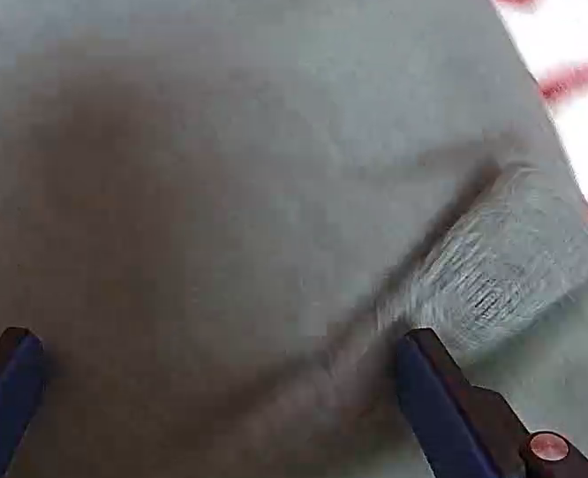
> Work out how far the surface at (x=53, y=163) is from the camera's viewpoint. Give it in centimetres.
14.5 centimetres
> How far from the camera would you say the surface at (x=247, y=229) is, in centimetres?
14.6 centimetres
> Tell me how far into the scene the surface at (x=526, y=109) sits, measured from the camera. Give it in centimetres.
16.8 centimetres
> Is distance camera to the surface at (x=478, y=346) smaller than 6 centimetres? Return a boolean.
false
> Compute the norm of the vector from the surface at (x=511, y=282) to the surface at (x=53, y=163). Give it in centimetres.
13.2 centimetres
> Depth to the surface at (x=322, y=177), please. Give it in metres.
0.157 metres
